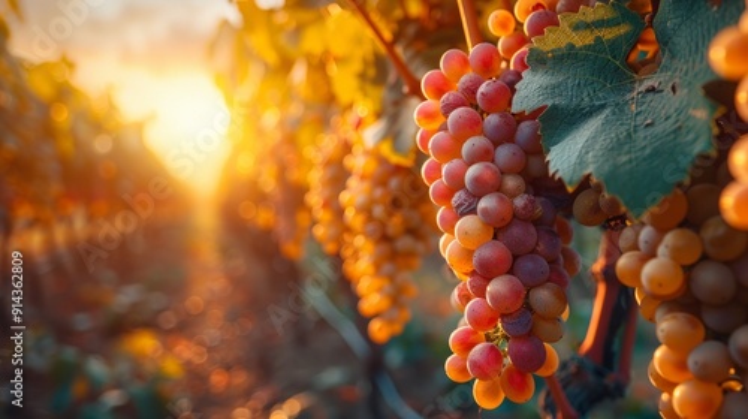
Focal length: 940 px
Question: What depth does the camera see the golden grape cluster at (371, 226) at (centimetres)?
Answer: 68.2 centimetres

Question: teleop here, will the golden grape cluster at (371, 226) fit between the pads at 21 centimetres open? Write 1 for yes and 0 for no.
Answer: 1

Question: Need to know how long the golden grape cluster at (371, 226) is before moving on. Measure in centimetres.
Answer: 15.9 centimetres

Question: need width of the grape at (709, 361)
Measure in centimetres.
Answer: 1.6 centimetres

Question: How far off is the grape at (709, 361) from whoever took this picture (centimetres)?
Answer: 36.0 centimetres

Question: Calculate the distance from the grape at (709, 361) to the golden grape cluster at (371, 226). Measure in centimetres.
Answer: 35.1 centimetres

